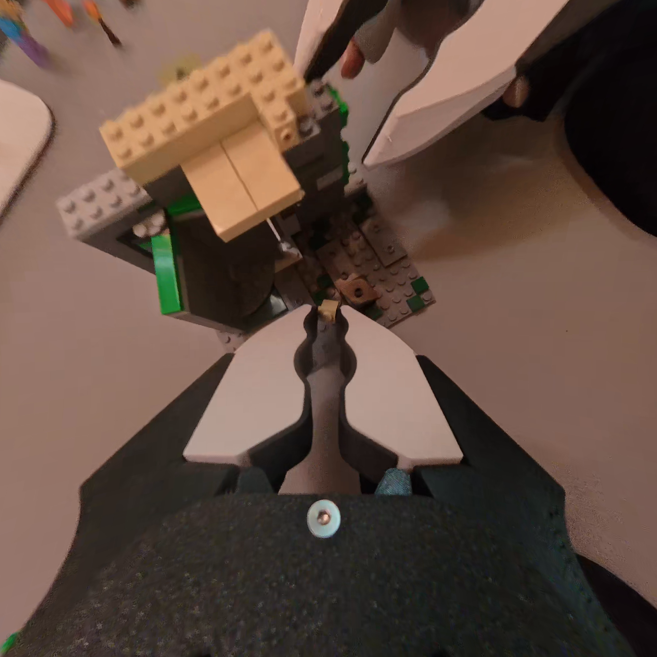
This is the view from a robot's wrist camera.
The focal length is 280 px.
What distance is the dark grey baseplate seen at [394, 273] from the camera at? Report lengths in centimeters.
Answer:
17.2
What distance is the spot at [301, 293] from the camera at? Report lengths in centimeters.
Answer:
17.2
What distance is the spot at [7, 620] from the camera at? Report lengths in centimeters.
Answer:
16.6
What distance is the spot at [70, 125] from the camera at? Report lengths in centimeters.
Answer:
21.0
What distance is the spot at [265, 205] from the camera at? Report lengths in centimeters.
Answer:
9.4
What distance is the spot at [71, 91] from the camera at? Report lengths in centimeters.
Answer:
21.3
